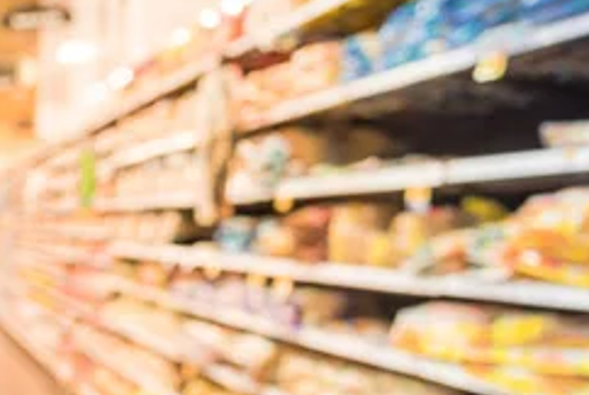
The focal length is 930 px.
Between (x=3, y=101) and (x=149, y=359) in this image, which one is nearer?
(x=149, y=359)

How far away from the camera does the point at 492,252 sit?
2.27m

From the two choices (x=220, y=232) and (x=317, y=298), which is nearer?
(x=317, y=298)

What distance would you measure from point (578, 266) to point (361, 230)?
3.14 feet

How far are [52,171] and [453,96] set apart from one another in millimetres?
6169

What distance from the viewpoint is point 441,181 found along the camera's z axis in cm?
246

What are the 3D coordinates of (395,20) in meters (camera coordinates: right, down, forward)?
(0.27, -0.48, 2.65)

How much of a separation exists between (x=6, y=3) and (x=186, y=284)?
9993mm

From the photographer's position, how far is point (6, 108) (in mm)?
21215

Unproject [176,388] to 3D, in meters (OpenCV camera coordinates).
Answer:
(-0.58, 0.95, 4.50)

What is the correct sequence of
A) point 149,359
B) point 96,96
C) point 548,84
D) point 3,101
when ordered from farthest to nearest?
1. point 3,101
2. point 96,96
3. point 149,359
4. point 548,84

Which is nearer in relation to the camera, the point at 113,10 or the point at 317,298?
the point at 317,298

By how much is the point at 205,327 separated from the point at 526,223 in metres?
2.17

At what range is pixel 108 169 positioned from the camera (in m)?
5.83

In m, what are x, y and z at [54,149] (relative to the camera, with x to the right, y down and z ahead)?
(-2.16, -0.43, 8.19)

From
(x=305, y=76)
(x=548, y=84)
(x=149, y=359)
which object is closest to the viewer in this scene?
(x=548, y=84)

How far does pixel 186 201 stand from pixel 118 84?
69.0 inches

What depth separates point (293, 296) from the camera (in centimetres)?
328

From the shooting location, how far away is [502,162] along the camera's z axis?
2.23 meters

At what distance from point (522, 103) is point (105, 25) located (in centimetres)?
755

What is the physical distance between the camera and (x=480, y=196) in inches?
115

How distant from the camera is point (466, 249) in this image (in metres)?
2.39

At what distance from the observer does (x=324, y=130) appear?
3.45 m
